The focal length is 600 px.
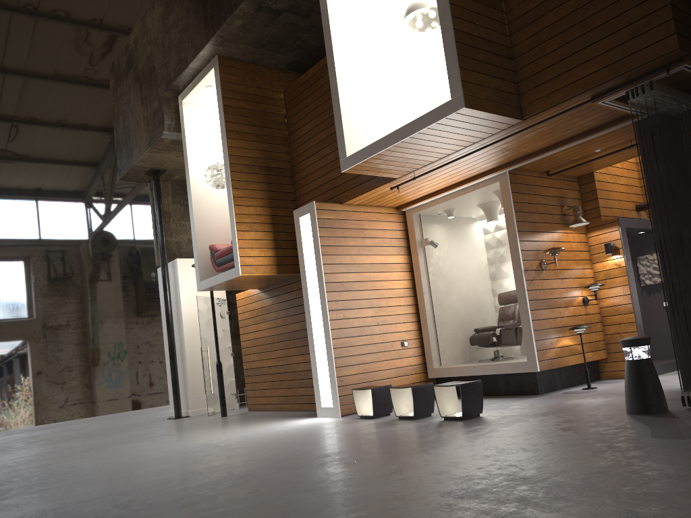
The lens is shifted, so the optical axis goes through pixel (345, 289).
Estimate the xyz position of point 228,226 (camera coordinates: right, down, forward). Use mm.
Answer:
(-2090, -1118, 10670)

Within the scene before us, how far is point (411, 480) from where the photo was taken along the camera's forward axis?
3.88 m

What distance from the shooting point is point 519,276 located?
7.92m

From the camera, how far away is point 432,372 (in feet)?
30.4

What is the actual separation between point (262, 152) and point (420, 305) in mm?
3517

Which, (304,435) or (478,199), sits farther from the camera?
(478,199)

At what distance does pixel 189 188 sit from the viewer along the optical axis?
1037 centimetres

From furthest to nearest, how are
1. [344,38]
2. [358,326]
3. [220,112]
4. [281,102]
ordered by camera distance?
1. [281,102]
2. [220,112]
3. [358,326]
4. [344,38]

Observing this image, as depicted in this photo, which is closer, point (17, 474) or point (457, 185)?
point (17, 474)

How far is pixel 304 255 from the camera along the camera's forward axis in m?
8.82

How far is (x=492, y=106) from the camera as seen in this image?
19.8ft

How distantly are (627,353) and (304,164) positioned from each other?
230 inches

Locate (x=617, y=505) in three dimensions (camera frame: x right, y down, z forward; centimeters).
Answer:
(129, 102, 283)

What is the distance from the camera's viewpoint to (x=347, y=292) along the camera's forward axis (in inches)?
342

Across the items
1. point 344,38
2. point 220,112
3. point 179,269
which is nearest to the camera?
point 344,38

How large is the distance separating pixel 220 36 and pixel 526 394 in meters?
6.80

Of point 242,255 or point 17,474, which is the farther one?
point 242,255

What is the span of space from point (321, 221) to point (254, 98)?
8.63 ft

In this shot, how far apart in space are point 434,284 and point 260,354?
140 inches

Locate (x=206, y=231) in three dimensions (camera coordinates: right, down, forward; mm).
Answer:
(-2423, -1007, 10393)

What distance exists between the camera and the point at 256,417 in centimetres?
982

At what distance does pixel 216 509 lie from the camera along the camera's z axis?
376 centimetres

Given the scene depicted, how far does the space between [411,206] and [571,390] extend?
3562mm
